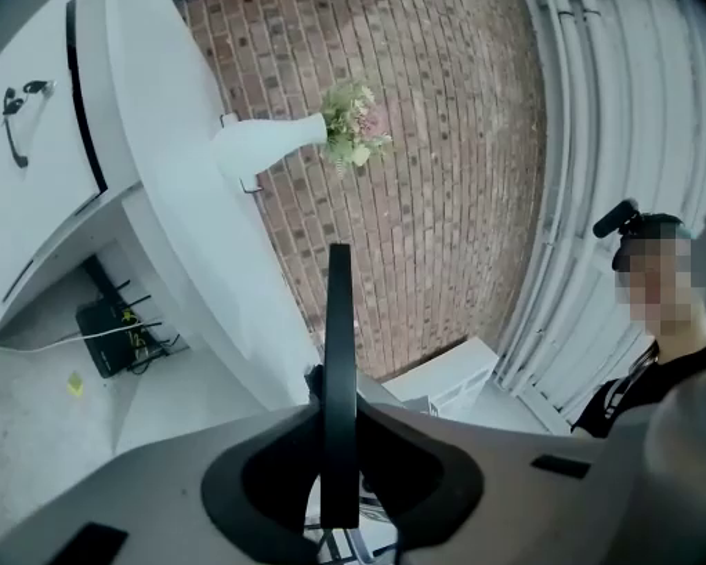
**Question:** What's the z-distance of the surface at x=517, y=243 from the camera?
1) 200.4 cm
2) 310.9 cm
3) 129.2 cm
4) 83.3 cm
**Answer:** 3

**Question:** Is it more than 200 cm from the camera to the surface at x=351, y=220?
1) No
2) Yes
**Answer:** 1

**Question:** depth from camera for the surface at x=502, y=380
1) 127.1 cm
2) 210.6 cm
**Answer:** 2

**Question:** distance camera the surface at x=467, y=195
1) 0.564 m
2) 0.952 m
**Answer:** 2

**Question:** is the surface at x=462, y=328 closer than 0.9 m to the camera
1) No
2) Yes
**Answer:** 1

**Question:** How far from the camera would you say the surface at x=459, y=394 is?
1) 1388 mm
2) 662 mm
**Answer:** 1

